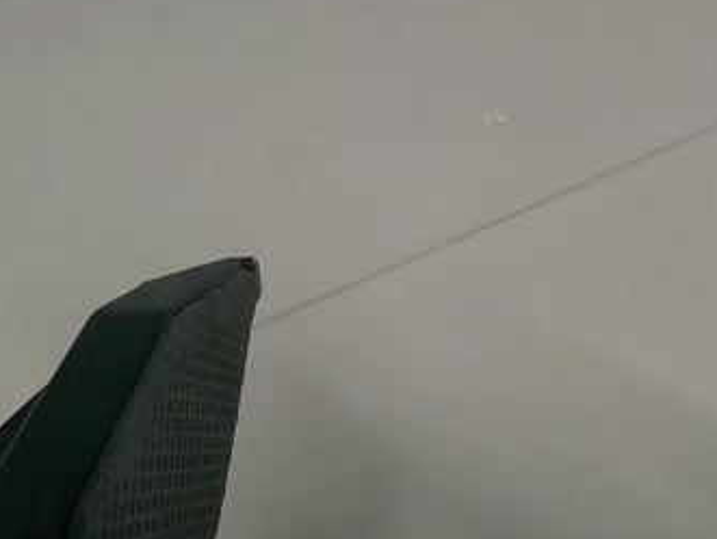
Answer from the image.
Question: Can you tell me whether the spot at pixel <551, 189> or the spot at pixel <141, 297> is closer to the camera? Answer in a sentence.
Answer: When the spot at pixel <551, 189> and the spot at pixel <141, 297> are compared by distance to the camera, the closer is the spot at pixel <141, 297>.

Question: Give me the range from the camera to the spot at pixel <239, 353>. Answer in a sentence.
Answer: The estimated depth of the spot at pixel <239, 353> from the camera is 0.099 m.

Question: From where this photo was taken, how far away is the spot at pixel <648, 204>? Answer in a sentence.
Answer: The z-distance from the camera to the spot at pixel <648, 204> is 0.234 m.

Question: Find the depth of the spot at pixel <85, 449>. Answer in a sentence.
Answer: The spot at pixel <85, 449> has a depth from the camera of 0.065 m.

Question: Between the spot at pixel <648, 204> and the spot at pixel <141, 297>, how far is it? Answer in a sentence.
Answer: Measured point to point, the spot at pixel <141, 297> and the spot at pixel <648, 204> are 0.182 m apart.

Question: What's the depth to the spot at pixel <551, 217>? Answer in a sentence.
Answer: The distance between the lens and the spot at pixel <551, 217> is 0.238 m.

